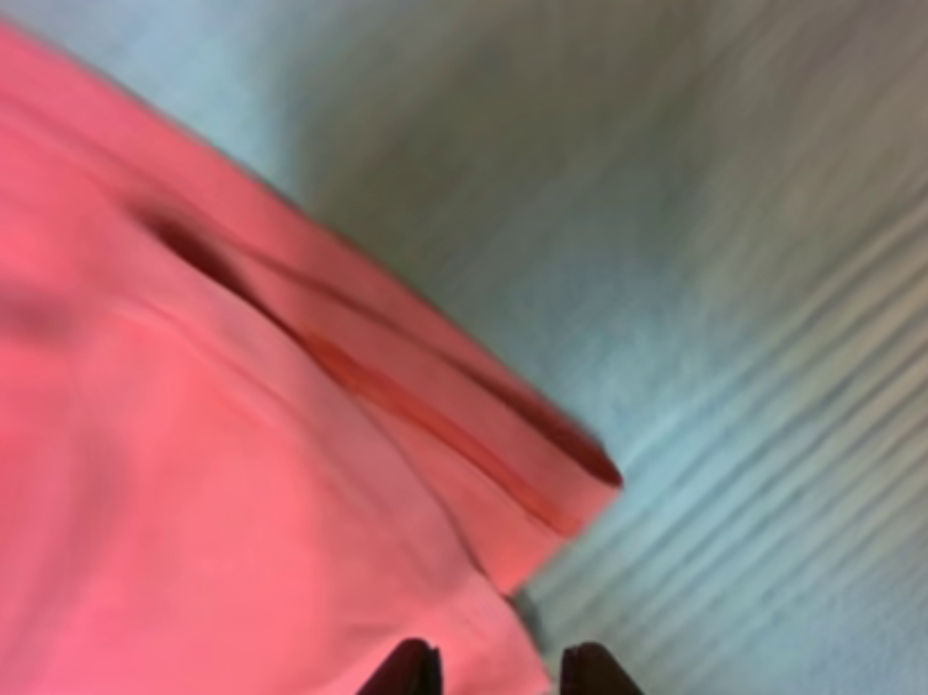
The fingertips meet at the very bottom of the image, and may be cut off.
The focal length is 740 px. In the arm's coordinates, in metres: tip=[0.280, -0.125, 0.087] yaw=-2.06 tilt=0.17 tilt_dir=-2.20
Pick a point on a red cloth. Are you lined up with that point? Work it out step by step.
Red cloth: pixel (168, 472)
Going straight down, the gripper lands at: (435, 386)
Offset right in the picture ≈ -0.065 m
Offset up in the picture ≈ -0.019 m
Picture right, in the arm's axes = (cos(yaw), sin(yaw)) = (cos(-2.06), sin(-2.06)) = (-0.470, -0.883)
Picture up, in the arm's axes = (-sin(yaw), cos(yaw)) = (0.883, -0.470)
Move = offset right × picture right + offset up × picture up = -0.065 × (-0.470, -0.883) + (-0.019) × (0.883, -0.470) = (0.014, 0.066) m
Target = tip + move = (0.280, -0.125) + (0.014, 0.066) = (0.294, -0.059) m
Distance to move = √(0.014² + 0.066²) = 0.067 m
Lined up (within 0.02 m)? 0.067 ≥ 0.02, so no
